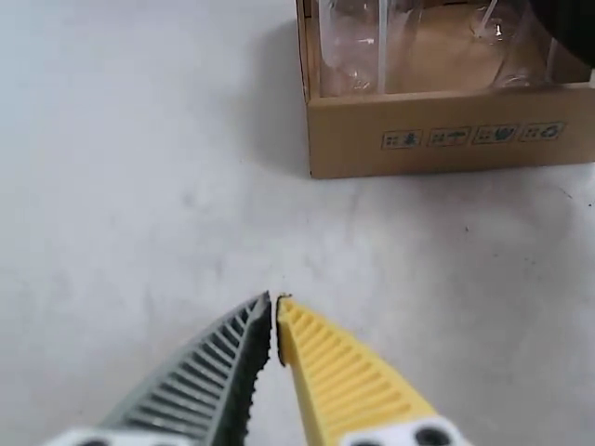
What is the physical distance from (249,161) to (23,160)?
0.433ft

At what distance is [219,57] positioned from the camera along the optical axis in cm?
28.5

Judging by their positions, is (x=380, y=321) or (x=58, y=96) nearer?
(x=380, y=321)

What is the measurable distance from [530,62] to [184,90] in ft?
0.725

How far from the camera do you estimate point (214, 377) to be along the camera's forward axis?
0.314ft

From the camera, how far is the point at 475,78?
0.863 ft

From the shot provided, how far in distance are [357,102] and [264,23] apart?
0.498ft

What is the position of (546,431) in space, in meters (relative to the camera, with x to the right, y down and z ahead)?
(0.095, 0.079, 0.160)

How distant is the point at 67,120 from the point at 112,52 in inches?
2.60

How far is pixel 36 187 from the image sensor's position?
9.18 inches

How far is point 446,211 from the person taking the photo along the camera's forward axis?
0.213m

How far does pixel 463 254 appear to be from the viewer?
0.200m

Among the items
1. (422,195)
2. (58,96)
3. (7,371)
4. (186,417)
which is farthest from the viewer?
(58,96)

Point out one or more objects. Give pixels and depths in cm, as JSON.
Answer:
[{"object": "box", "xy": [446, 138], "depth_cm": 20.7}]

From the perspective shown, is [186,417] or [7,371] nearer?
[186,417]

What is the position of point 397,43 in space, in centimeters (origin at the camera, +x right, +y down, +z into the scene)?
(6.4, -11.8, 27.5)

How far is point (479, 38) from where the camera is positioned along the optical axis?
0.916 feet

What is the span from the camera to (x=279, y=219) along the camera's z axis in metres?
0.215
